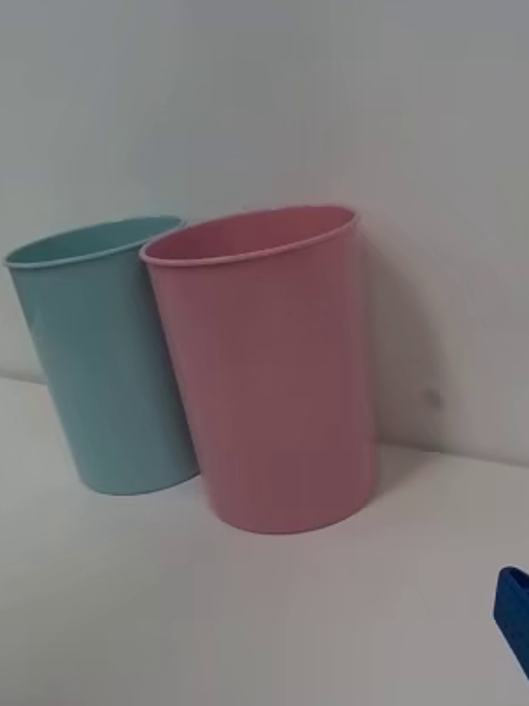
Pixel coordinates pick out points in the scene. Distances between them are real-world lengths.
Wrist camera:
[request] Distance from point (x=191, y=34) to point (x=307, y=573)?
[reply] about 45.7 centimeters
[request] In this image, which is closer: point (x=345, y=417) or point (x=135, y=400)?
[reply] point (x=345, y=417)
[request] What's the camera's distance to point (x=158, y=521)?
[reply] about 57.2 centimeters
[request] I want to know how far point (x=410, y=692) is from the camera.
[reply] about 37.1 centimeters
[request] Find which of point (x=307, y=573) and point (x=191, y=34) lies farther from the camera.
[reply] point (x=191, y=34)
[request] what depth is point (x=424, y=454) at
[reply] about 60.7 centimeters
